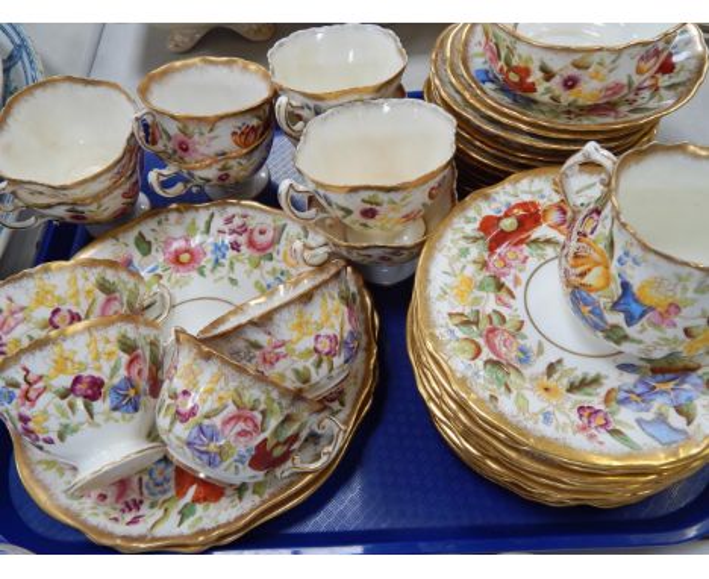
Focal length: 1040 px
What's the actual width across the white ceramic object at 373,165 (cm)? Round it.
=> roughly 11 centimetres
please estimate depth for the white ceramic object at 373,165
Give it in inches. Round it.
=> roughly 25 inches
